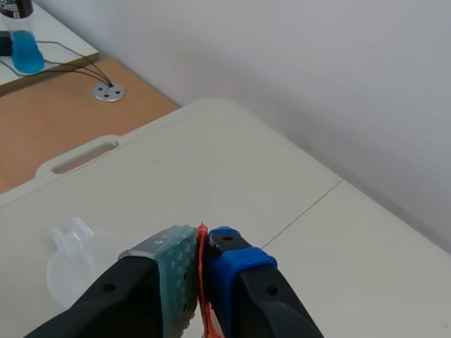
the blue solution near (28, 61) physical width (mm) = 58
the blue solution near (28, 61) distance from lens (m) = 0.96
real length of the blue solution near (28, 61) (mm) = 93
